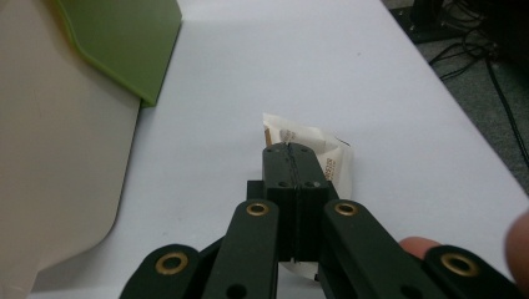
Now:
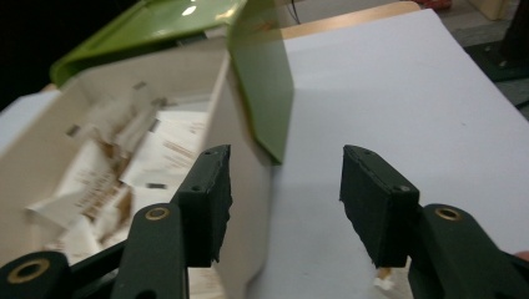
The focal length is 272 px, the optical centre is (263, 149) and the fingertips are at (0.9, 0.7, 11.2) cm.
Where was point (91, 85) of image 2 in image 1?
out of view
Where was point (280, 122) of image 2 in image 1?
[146, 52]
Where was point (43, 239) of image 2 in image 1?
out of view
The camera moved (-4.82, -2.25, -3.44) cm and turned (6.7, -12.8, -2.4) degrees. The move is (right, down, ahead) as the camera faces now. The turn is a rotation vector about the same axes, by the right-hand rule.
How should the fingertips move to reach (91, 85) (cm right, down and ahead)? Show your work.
In image 1: out of view, so can't triangulate
Estimated depth ≈ 20.7 cm
Right of the camera = (x − centre x) × depth ÷ focal length = (91 − 263) × 20.7 ÷ 272 = -13.1 cm
Down from the camera = (y − centre y) × depth ÷ focal length = (85 − 149) × 20.7 ÷ 272 = -4.9 cm
Offset = (right, down, depth) − fingertips = (-13.1, -4.9, 20.7) − (0.9, 0.7, 11.2) = (-14.0, -5.6, 9.5) cm
Between the fingers? no
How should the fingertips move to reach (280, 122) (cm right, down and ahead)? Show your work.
In image 1: (146, 52)
Lens distortion: small
With the camera's turn undone = (146, 52) rotated by (-6.7, 12.8, 2.4) degrees = (218, 88)
Shift in x = 218 − 280 = -62 px
Pixels from centre = 218 − 263 = -45 px
Depth = (focal length × move right − pixels from centre × move ahead) ÷ shift = (272 × (-4.82) − (-45) × (-3.44)) ÷ (-62) = (-1311.04 − 154.8) ÷ (-62) = -1465.84 ÷ (-62) = 23.6 cm
Right of the camera = (x − centre x) × depth ÷ focal length = (280 − 263) × 23.6 ÷ 272 = 1.5 cm
Down from the camera = (y − centre y) × depth ÷ focal length = (122 − 149) × 23.6 ÷ 272 = -2.3 cm
Offset = (right, down, depth) − fingertips = (1.5, -2.3, 23.6) − (0.9, 0.7, 11.2) = (0.6, -3.0, 12.4) cm
Between the fingers? no
